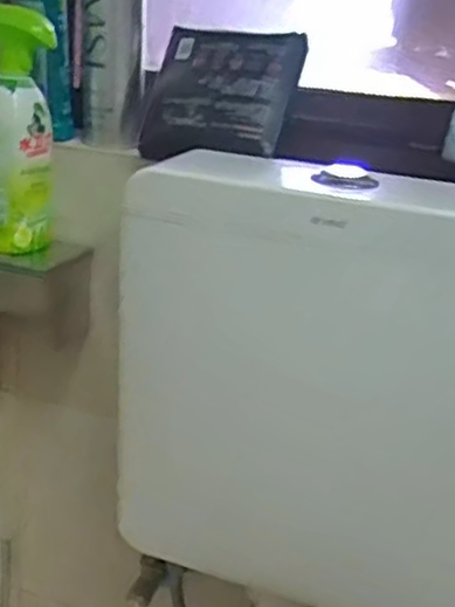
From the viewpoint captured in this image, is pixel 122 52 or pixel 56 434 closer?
pixel 122 52

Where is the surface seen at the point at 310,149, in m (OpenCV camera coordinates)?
(0.084, -0.156, 0.802)

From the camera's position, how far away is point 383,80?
159.0 cm

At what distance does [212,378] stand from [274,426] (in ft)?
0.24

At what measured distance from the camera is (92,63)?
0.77 meters

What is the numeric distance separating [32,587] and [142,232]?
581 millimetres

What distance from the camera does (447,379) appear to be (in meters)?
0.65

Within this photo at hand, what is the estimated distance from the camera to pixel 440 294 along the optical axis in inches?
23.78

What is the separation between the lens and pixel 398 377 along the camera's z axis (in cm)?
66.2

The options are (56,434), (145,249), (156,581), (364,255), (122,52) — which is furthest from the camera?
(56,434)

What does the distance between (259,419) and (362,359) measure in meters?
0.12

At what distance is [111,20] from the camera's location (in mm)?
746

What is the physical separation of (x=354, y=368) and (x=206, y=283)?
0.15 metres

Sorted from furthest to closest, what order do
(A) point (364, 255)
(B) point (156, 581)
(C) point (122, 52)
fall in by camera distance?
(B) point (156, 581) > (C) point (122, 52) > (A) point (364, 255)

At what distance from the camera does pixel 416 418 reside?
2.214 ft

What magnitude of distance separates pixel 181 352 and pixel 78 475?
341 mm

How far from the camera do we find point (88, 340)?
901 millimetres

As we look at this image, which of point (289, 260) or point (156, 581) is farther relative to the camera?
point (156, 581)

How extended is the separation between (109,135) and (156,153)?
0.07 metres

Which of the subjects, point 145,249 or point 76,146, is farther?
point 76,146

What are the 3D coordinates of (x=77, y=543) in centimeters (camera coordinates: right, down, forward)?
(-19.8, 31.7, 97.5)

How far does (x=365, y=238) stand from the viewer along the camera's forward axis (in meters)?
0.59

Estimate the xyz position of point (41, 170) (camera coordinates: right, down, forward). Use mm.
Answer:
(-189, -135, 779)
